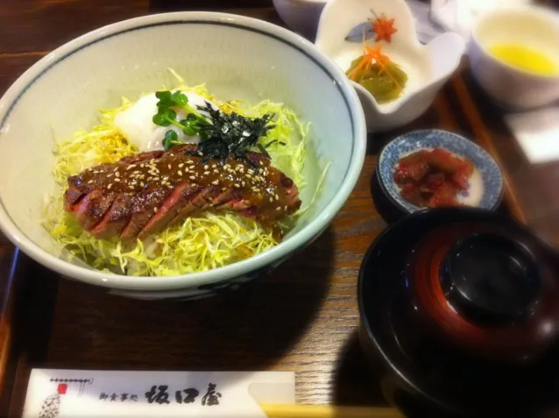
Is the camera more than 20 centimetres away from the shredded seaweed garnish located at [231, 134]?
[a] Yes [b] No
[a]
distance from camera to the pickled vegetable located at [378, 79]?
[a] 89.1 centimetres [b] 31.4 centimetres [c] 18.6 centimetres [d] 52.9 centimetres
[d]
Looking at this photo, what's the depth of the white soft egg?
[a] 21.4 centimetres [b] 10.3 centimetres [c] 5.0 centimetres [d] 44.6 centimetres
[d]
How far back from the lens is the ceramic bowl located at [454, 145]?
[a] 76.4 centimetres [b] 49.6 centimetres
[b]
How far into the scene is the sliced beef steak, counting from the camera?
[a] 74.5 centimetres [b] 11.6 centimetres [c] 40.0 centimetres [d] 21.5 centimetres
[c]
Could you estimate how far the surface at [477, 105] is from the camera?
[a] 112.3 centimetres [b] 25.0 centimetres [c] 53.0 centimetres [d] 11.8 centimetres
[c]
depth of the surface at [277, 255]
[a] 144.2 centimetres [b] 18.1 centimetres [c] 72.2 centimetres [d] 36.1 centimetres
[d]
